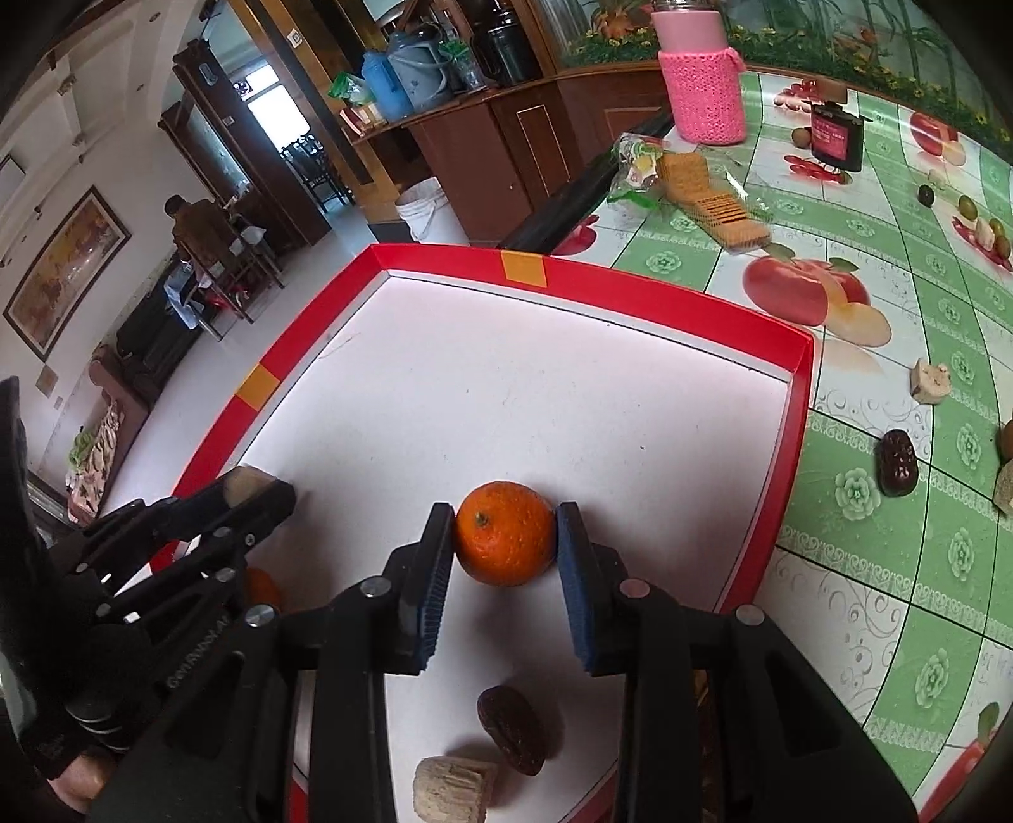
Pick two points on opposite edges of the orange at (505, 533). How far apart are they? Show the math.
Physical size ≈ 3.2 cm
Opposite edges: (505, 481), (505, 587)
Size in pixels = 587 - 481 = 106 px
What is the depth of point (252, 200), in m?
2.660
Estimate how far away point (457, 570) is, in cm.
13.1
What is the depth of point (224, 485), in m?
0.145
